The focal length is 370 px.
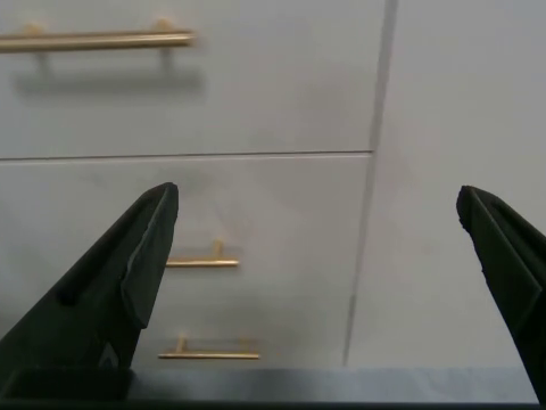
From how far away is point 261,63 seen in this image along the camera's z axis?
0.955 feet

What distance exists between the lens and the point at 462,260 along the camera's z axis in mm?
462

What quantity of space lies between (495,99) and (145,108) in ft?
0.98

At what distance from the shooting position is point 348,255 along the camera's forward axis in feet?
1.50

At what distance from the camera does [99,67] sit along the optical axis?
296 millimetres

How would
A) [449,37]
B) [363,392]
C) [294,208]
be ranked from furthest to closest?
[363,392] → [294,208] → [449,37]

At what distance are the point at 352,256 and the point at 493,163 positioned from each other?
19.0 cm

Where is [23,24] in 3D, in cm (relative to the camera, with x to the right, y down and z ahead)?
(-17.7, -12.8, 27.3)

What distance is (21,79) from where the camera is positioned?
0.30 meters

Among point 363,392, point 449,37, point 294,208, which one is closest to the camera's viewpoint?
point 449,37

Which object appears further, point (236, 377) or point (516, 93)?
point (236, 377)

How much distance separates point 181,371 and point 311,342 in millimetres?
272

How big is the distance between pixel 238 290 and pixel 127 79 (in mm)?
314

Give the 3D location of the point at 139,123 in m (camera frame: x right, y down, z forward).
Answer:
(-0.116, -0.071, 0.331)

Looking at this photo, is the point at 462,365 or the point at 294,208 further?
the point at 462,365

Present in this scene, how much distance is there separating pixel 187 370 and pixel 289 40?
0.65 metres

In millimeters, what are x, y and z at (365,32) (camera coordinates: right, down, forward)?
(69, -129, 274)

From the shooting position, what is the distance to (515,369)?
2.140 ft

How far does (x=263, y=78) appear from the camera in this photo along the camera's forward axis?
11.82 inches

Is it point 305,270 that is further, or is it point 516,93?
point 305,270

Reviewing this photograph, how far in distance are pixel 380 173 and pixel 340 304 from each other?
9.85 inches

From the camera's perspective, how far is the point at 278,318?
0.57 m

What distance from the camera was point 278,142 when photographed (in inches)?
13.51
